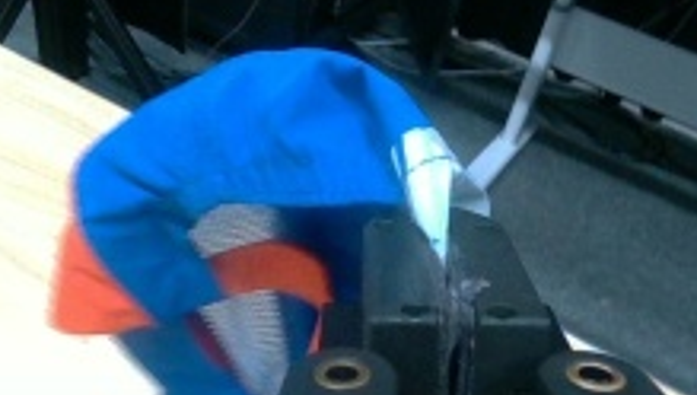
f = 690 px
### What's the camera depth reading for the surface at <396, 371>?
0.07m

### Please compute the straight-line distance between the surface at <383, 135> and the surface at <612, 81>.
1.64m

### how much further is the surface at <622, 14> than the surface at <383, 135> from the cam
1.64m

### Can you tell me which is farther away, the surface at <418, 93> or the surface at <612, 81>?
the surface at <418, 93>

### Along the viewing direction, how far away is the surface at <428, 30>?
1.78m

